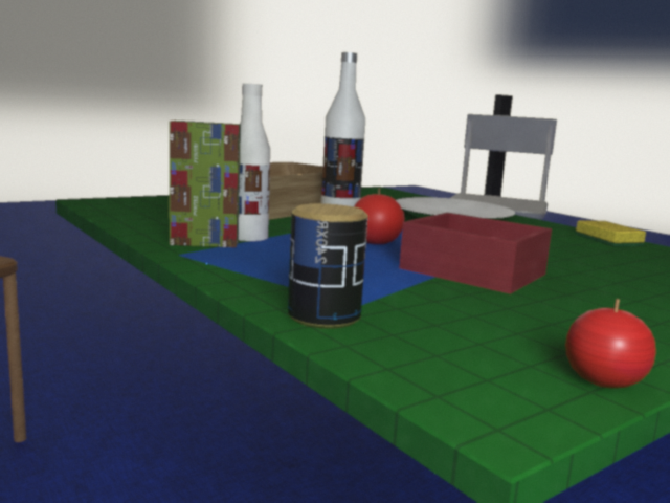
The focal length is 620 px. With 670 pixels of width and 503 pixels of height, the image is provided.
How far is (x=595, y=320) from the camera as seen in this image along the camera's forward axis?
0.488 meters

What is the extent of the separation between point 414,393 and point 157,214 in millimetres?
765

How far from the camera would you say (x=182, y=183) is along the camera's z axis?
86.8cm

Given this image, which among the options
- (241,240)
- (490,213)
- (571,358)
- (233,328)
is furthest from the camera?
(490,213)

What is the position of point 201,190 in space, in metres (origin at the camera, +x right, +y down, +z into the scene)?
(-0.187, -0.086, 0.872)

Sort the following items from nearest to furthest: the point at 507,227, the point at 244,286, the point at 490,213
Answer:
the point at 244,286 < the point at 507,227 < the point at 490,213

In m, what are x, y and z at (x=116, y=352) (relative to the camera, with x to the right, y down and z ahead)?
(-0.740, 0.342, 2.107)

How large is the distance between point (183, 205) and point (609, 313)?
588 millimetres

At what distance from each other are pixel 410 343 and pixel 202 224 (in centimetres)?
42.3

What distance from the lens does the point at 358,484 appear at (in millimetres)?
1451

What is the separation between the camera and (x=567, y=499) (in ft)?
4.727

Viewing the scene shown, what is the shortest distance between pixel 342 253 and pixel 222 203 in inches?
13.84

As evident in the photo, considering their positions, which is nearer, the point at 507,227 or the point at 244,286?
the point at 244,286

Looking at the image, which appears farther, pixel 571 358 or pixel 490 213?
pixel 490 213

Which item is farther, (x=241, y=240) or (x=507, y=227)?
(x=241, y=240)

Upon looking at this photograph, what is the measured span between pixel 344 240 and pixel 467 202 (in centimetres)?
81.1

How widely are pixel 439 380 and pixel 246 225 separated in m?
0.513

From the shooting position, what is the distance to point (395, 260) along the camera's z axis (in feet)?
2.871

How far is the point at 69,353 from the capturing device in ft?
6.813

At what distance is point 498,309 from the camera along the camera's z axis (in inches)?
26.90

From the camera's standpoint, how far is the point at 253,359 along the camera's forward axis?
2.111 meters

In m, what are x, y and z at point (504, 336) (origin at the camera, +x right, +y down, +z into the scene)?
(0.163, 0.082, 0.601)

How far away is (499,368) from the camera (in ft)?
1.726
